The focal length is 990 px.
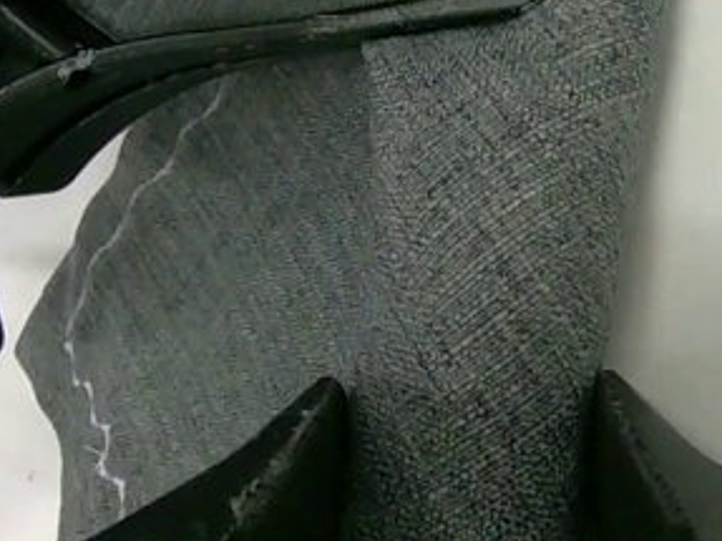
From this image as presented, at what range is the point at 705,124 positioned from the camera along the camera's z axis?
14.5 centimetres

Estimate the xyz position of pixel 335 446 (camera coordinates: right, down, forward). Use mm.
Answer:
(-3, 21, 117)

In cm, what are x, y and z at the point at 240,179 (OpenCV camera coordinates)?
(-2.8, -2.1, 23.0)

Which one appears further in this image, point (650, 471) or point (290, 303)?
point (290, 303)

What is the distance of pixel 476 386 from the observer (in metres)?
0.144

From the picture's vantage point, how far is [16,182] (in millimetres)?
199

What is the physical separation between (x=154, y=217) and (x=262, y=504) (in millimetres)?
159

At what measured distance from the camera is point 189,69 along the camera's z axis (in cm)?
17.8

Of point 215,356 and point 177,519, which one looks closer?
point 177,519

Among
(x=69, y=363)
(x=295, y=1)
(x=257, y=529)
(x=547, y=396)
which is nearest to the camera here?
(x=257, y=529)

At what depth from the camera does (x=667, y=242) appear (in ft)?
0.481

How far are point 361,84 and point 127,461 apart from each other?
105mm

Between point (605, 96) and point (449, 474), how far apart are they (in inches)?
2.46

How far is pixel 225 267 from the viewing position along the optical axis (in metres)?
0.229

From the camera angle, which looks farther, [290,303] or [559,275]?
[290,303]

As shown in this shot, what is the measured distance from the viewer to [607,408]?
12.8 cm

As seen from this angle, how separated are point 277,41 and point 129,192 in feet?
0.345

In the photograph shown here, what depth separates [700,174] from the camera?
5.69 inches

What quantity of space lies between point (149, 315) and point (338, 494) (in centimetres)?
14.4

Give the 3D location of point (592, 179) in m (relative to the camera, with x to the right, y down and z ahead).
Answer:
(0.035, -0.014, 0.150)

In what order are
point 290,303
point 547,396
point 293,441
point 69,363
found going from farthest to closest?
point 69,363, point 290,303, point 547,396, point 293,441

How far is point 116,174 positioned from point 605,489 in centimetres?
19.3

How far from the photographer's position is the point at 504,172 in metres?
0.151
